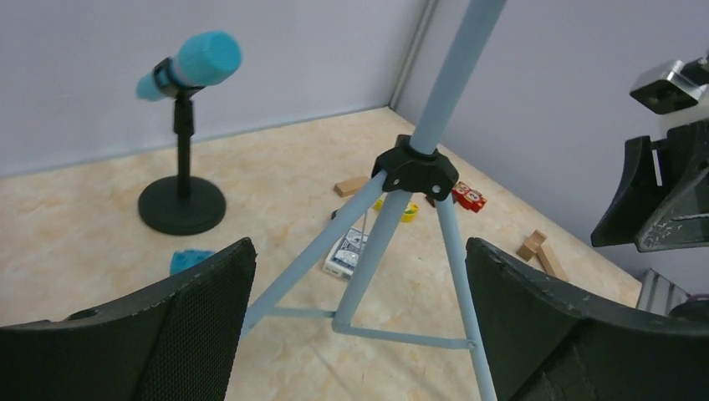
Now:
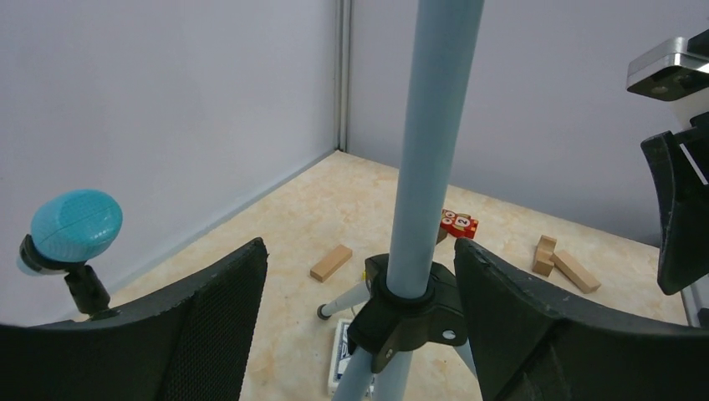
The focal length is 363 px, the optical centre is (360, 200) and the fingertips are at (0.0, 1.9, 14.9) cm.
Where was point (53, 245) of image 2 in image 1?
[195, 63]
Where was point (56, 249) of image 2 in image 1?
[195, 66]
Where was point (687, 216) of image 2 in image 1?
[633, 199]
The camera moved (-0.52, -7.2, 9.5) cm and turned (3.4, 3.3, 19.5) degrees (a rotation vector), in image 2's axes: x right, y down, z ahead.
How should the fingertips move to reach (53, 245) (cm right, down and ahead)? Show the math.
Match in image 1: (195, 63)
Lens distortion: small
Without the rotation = (195, 63) rotated by (-3.4, -3.3, -19.5) degrees = (139, 150)
Disparity in y = 150 - 245 = -95 px
Pixels from centre = 150 - 200 = -50 px
Depth = (focal length * move down - pixels from centre * move ahead) / disparity = (363 * (-7.2) - (-50) * 9.5) / (-95) = (-2613.6 - (-475)) / (-95) = -2138.6 / (-95) = 22.5 cm
Right of the camera ≈ -19.3 cm
Down from the camera ≈ 2.8 cm
Offset = (right, down, depth) - fingertips = (-19.3, 2.8, 22.5) - (0.0, 1.9, 14.9) = (-19.3, 0.9, 7.6) cm
Is that point where the fingertips would close? no
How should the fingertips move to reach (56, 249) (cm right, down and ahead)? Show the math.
Match in image 1: (195, 66)
Lens distortion: small
Without the rotation = (195, 66) rotated by (-3.4, -3.3, -19.5) degrees = (140, 153)
Disparity in y = 153 - 249 = -96 px
Pixels from centre = 153 - 200 = -47 px
Depth = (focal length * move down - pixels from centre * move ahead) / disparity = (363 * (-7.2) - (-47) * 9.5) / (-96) = (-2613.6 - (-446.5)) / (-96) = -2167.1 / (-96) = 22.6 cm
Right of the camera ≈ -19.3 cm
Down from the camera ≈ 3.1 cm
Offset = (right, down, depth) - fingertips = (-19.3, 3.1, 22.6) - (0.0, 1.9, 14.9) = (-19.3, 1.2, 7.7) cm
Is that point where the fingertips would close? no
